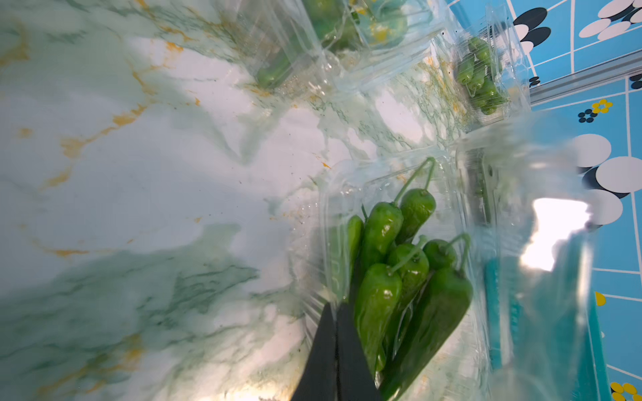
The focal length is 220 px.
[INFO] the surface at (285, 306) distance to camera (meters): 0.133
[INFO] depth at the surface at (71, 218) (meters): 0.082
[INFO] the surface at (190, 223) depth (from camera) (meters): 0.106
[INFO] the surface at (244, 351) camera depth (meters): 0.115
